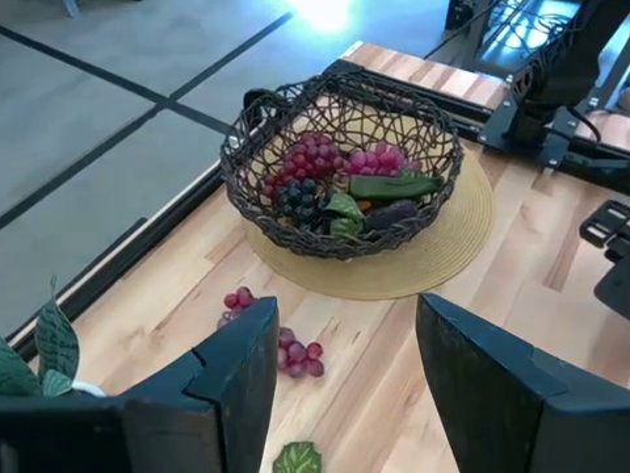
To line the gripper up with the green leaf at (7, 379), it should move 9.3 inches to the left and 5.9 inches down.
Relative to the camera, the green leaf at (7, 379) sits at a depth of 12.5 inches.
